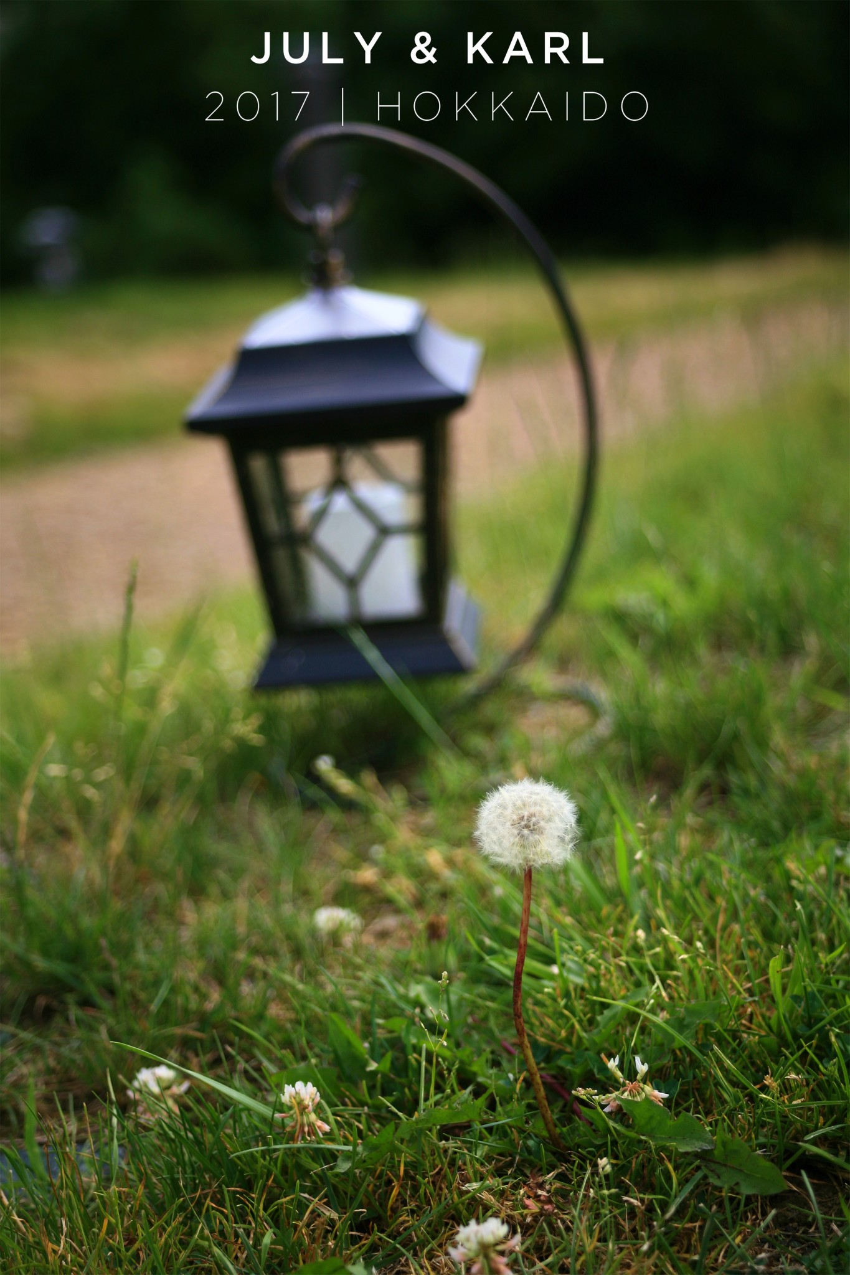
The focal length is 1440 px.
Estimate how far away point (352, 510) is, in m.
0.80
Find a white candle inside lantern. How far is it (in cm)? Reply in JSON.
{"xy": [352, 550], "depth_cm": 81.1}
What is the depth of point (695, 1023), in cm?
56.5
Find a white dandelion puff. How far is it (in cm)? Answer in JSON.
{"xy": [528, 825], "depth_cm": 52.4}
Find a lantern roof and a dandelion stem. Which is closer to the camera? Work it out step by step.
Lantern roof: at (337, 365), depth ~ 77.1 cm
Dandelion stem: at (522, 1024), depth ~ 53.5 cm
Comparison: 53.5 < 77.1
Closer to the camera: dandelion stem
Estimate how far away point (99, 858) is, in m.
0.74
